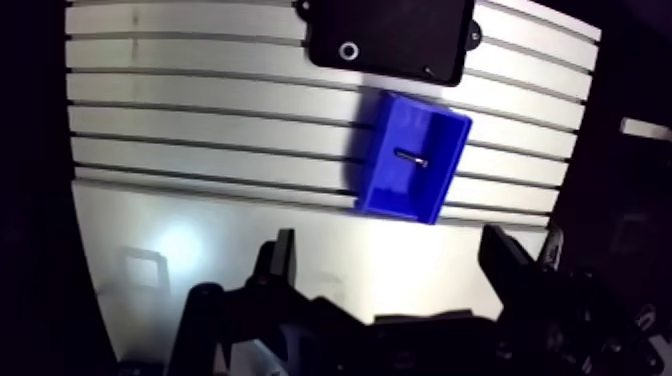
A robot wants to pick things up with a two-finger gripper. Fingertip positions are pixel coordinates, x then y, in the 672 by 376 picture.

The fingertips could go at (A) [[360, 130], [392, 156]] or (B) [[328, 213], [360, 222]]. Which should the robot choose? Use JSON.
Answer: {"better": "A", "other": "misses"}

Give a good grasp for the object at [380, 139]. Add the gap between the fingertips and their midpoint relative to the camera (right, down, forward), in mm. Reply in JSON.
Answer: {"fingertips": [[417, 171], [457, 180]], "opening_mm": 60, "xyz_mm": [155, -21, 494]}

